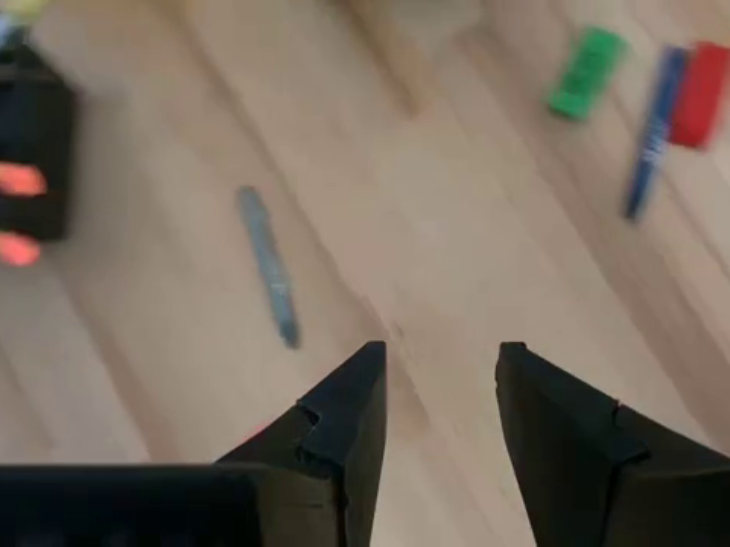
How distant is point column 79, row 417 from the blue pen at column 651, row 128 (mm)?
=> 334
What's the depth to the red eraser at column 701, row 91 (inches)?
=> 8.9
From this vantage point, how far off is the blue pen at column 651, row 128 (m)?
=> 0.232
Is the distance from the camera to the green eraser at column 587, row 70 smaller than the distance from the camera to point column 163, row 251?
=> yes
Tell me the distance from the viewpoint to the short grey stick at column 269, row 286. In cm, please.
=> 26.3
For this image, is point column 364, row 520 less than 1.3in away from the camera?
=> no
